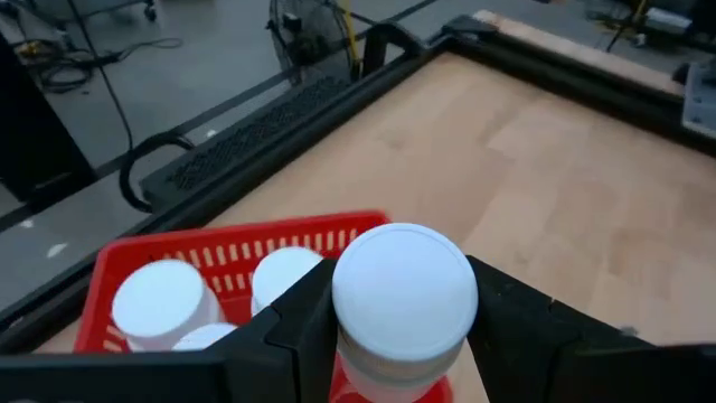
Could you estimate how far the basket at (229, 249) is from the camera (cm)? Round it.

20 centimetres.

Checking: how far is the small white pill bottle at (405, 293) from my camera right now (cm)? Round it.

9 centimetres.

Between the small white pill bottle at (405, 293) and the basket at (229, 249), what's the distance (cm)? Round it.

14 centimetres.

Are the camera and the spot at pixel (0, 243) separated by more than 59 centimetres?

Yes.

